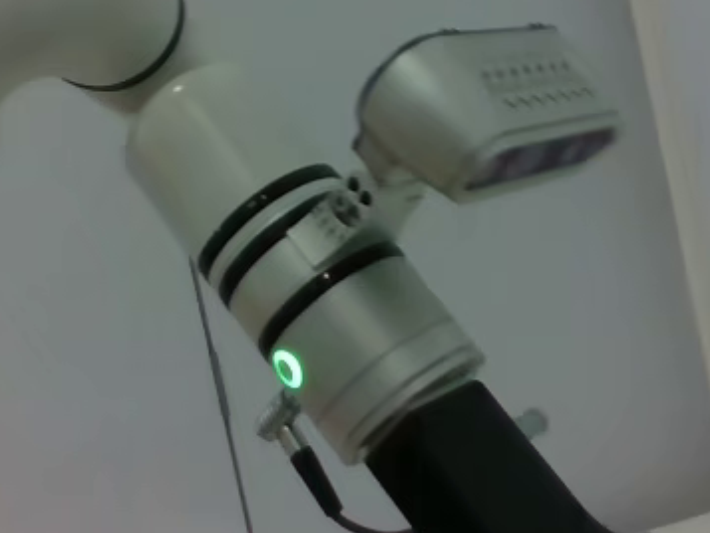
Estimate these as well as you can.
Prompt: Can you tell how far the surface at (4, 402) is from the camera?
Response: 0.771 m.

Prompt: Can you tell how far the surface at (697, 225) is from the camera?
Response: 0.912 m.

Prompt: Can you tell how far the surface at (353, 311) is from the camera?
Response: 0.387 m.

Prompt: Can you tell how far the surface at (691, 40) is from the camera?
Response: 0.863 m.

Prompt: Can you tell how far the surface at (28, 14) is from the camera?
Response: 0.379 m.

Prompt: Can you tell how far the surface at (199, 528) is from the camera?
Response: 0.820 m.

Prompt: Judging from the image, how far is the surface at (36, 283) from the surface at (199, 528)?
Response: 0.200 m.

